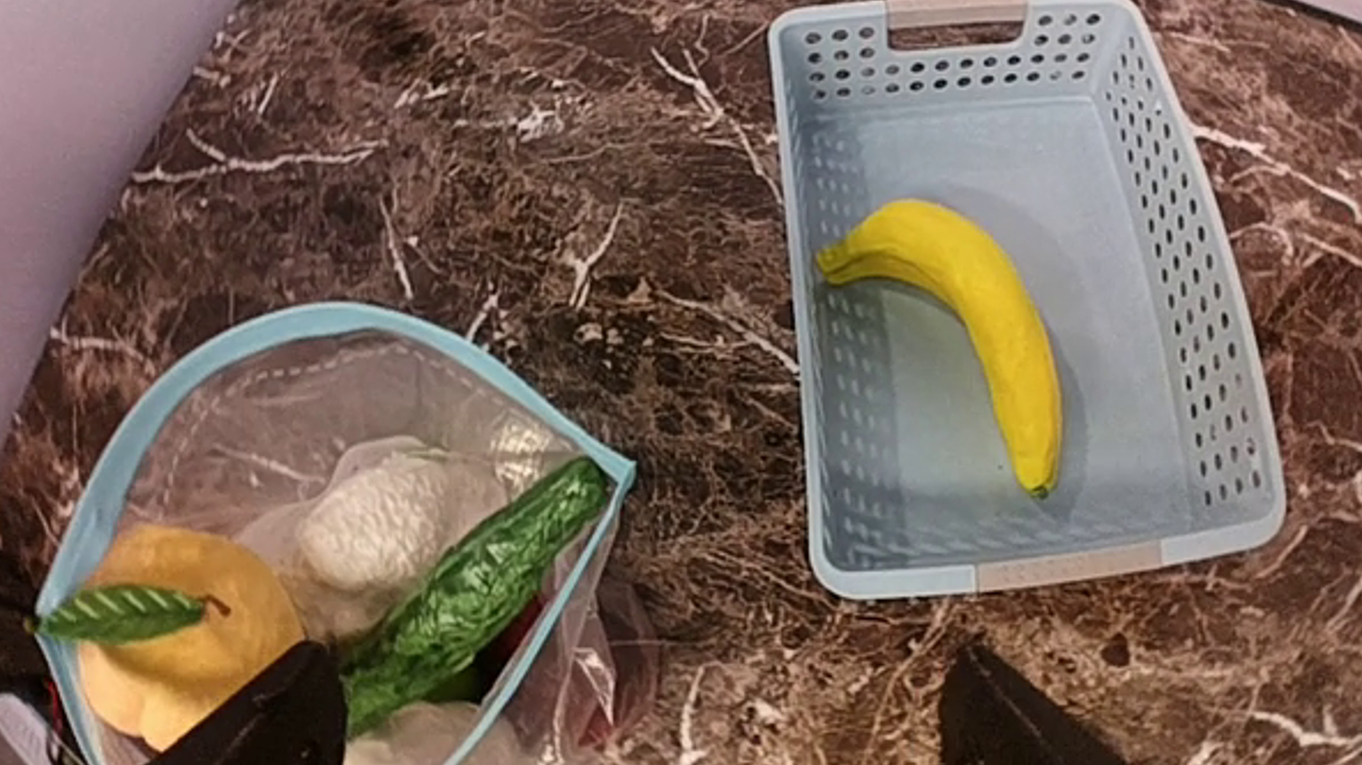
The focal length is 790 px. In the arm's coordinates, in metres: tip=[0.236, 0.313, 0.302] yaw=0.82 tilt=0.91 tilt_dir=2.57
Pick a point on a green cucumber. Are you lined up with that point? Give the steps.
Green cucumber: pixel (489, 572)
Going straight down, the gripper lands at: (775, 659)
Gap right in the picture ≈ -0.061 m
Gap up in the picture ≈ 0.025 m
Picture right, in the arm's axes = (cos(yaw), sin(yaw)) = (cos(0.82), sin(0.82)) = (0.682, 0.731)
Picture up, in the arm's axes = (-sin(yaw), cos(yaw)) = (-0.731, 0.682)
Move = gap right × picture right + gap up × picture up = -0.061 × (0.682, 0.731) + 0.025 × (-0.731, 0.682) = (-0.060, -0.028) m
Target = tip + move = (0.236, 0.313) + (-0.060, -0.028) = (0.176, 0.285) m
Distance to move = √((-0.060)² + (-0.028)²) = 0.066 m
Lined up (within 0.02 m)? 0.066 ≥ 0.02, so no
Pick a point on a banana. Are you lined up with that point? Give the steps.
Banana: pixel (916, 243)
Going straight down, the gripper lands at: (775, 659)
Gap right in the picture ≈ 0.081 m
Gap up in the picture ≈ 0.180 m
Picture right, in the arm's axes = (cos(yaw), sin(yaw)) = (cos(0.82), sin(0.82)) = (0.682, 0.731)
Picture up, in the arm's axes = (-sin(yaw), cos(yaw)) = (-0.731, 0.682)
Move = gap right × picture right + gap up × picture up = 0.081 × (0.682, 0.731) + 0.180 × (-0.731, 0.682) = (-0.076, 0.182) m
Target = tip + move = (0.236, 0.313) + (-0.076, 0.182) = (0.160, 0.495) m
Distance to move = √((-0.076)² + 0.182²) = 0.197 m
Lined up (within 0.02 m)? 0.197 ≥ 0.02, so no
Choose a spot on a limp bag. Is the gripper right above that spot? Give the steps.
Limp bag: pixel (254, 443)
Going straight down, the gripper lands at: (775, 659)
Gap right in the picture ≈ -0.135 m
Gap up in the picture ≈ 0.058 m
Picture right, in the arm's axes = (cos(yaw), sin(yaw)) = (cos(0.82), sin(0.82)) = (0.682, 0.731)
Picture up, in the arm's axes = (-sin(yaw), cos(yaw)) = (-0.731, 0.682)
Move = gap right × picture right + gap up × picture up = -0.135 × (0.682, 0.731) + 0.058 × (-0.731, 0.682) = (-0.134, -0.059) m
Target = tip + move = (0.236, 0.313) + (-0.134, -0.059) = (0.102, 0.254) m
Distance to move = √((-0.134)² + (-0.059)²) = 0.146 m
Lined up (within 0.02 m)? 0.146 ≥ 0.02, so no
